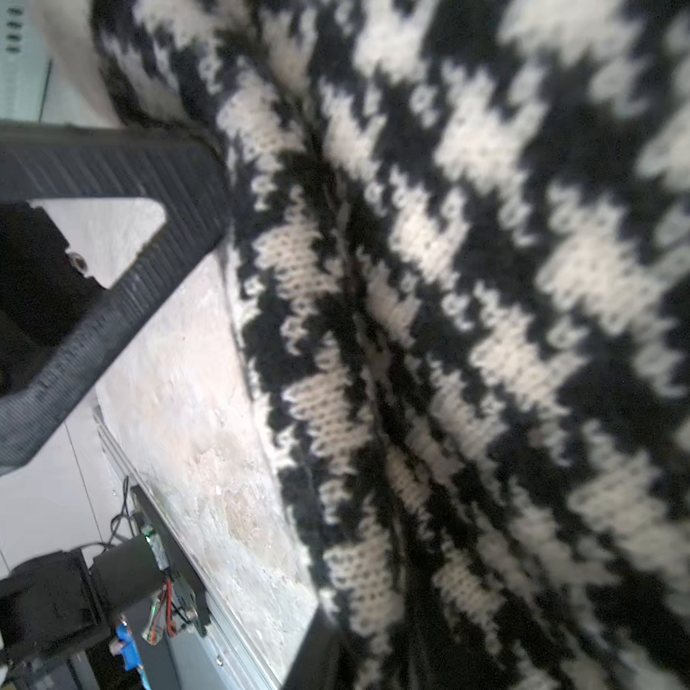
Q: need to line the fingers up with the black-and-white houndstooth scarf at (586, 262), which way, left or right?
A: right
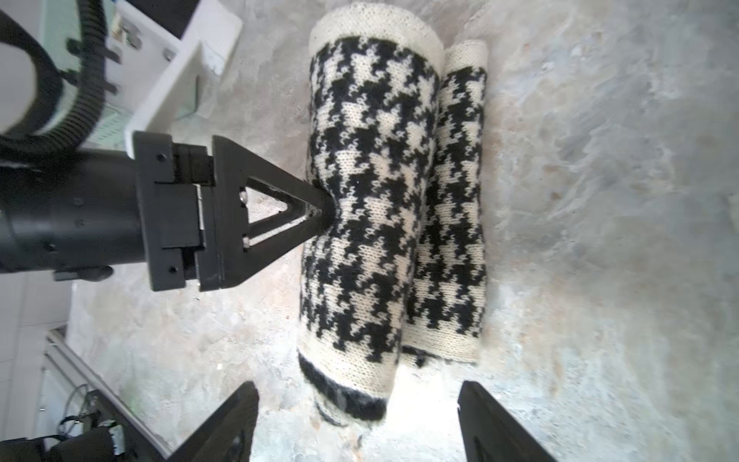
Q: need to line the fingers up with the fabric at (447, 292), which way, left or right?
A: right
